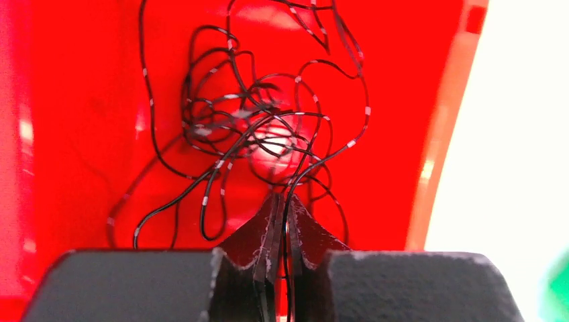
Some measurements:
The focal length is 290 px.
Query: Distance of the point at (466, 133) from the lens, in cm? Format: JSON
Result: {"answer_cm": 18.4}
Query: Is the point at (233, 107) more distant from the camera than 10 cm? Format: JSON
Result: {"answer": true}
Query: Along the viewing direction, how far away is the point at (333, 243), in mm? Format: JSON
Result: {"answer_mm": 82}
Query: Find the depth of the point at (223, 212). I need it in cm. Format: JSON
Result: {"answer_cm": 17.1}
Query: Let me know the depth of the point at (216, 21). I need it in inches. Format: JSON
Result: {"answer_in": 6.2}
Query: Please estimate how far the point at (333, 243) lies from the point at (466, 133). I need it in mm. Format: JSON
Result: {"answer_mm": 149}
